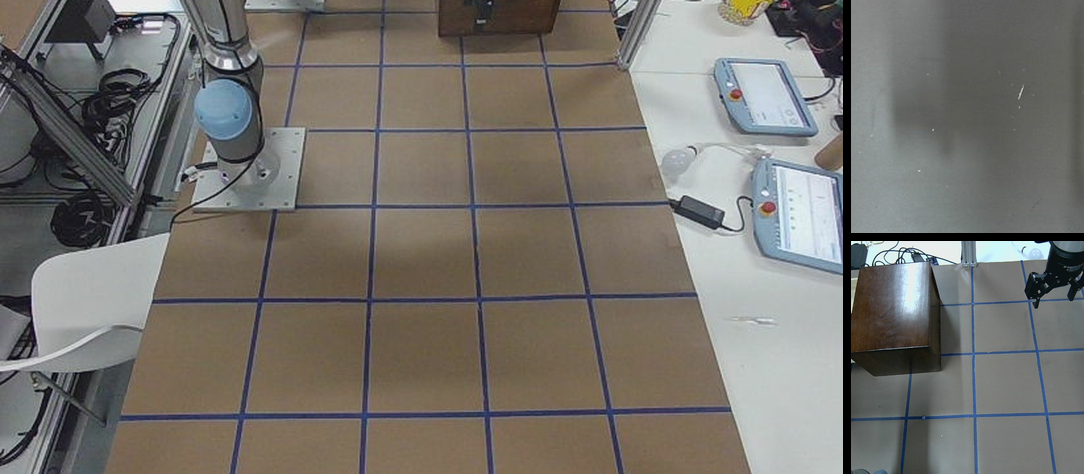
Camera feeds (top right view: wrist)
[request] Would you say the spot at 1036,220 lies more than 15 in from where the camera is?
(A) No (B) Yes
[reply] (A)
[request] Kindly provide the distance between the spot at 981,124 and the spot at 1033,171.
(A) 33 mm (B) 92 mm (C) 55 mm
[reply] (C)
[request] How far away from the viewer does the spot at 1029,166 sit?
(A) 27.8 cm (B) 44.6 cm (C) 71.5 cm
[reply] (A)
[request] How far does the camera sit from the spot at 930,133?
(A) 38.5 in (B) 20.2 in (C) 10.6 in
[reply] (C)
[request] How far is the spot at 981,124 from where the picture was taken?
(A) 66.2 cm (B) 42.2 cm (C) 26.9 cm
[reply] (C)
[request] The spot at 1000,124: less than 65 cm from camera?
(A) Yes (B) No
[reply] (A)
